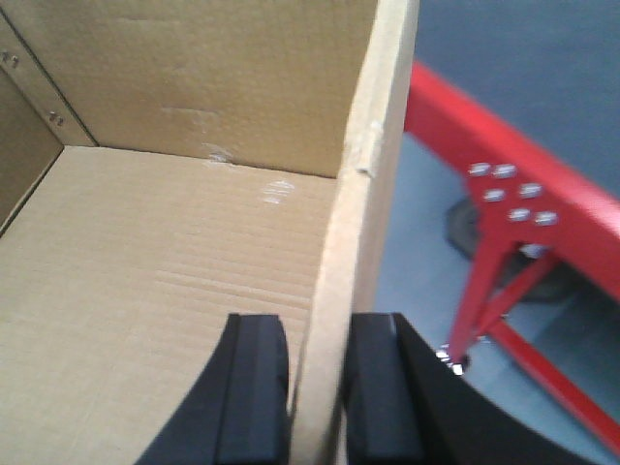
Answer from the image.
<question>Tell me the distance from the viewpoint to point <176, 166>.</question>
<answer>38.6 cm.</answer>
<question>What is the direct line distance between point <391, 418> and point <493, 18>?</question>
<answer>74.9 cm.</answer>
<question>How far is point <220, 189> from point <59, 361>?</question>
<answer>15.7 cm.</answer>
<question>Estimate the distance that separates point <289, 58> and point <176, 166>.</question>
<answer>15.1 cm.</answer>
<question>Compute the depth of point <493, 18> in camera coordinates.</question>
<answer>70.3 cm.</answer>
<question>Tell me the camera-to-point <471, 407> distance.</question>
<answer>7.2 cm.</answer>
